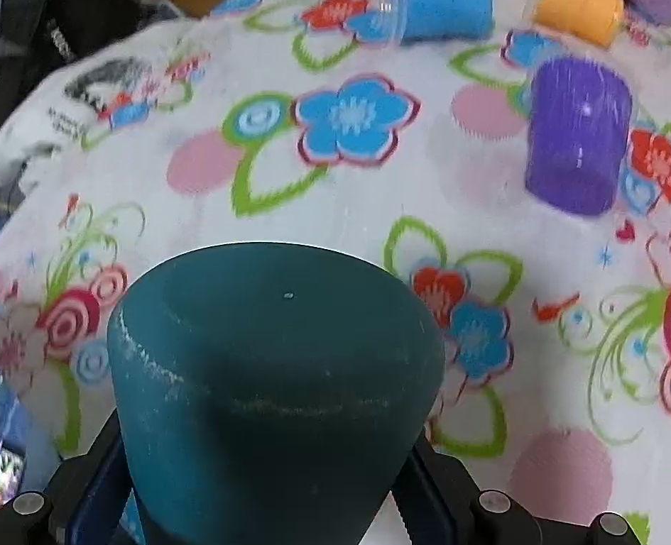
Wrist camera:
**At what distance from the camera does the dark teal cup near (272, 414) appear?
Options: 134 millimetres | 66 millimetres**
66 millimetres

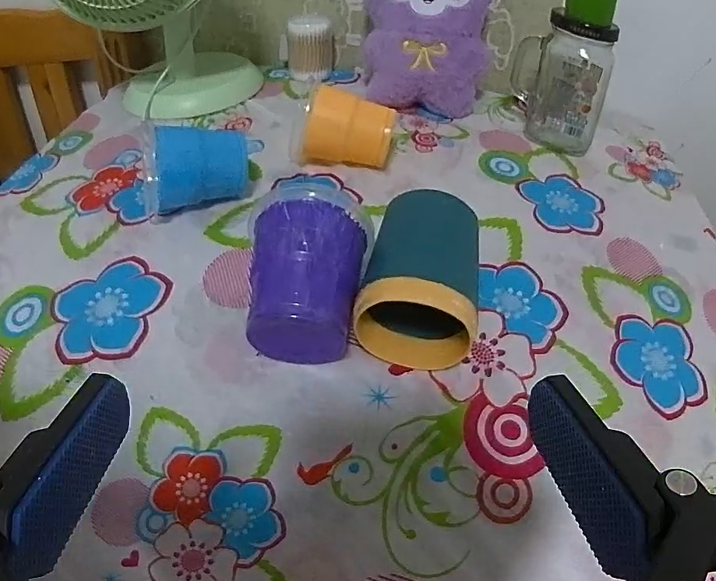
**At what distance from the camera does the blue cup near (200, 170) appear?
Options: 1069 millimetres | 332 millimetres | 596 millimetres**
332 millimetres

